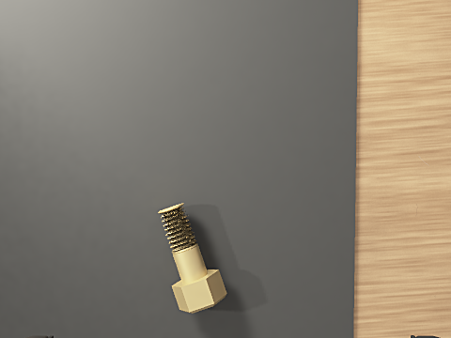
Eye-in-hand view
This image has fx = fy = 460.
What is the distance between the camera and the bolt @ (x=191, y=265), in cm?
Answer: 32.2 centimetres
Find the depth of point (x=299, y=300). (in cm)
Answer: 34.6 centimetres
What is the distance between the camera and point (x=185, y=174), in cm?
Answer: 34.8 centimetres
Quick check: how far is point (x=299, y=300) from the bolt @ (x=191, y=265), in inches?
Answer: 3.5 inches
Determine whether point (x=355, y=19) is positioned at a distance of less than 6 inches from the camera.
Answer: No
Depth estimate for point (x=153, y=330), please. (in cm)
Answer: 34.7 centimetres
